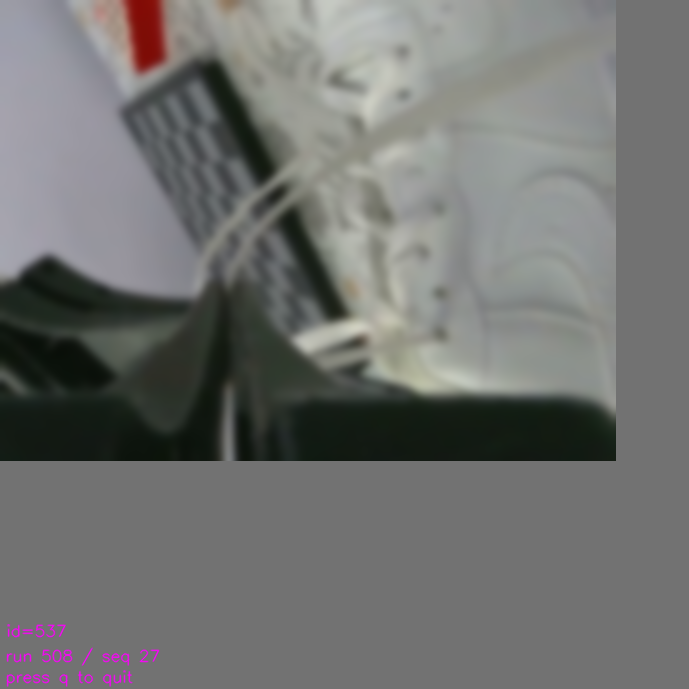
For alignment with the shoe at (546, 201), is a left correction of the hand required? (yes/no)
No.
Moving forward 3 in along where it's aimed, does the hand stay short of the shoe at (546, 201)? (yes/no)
No.
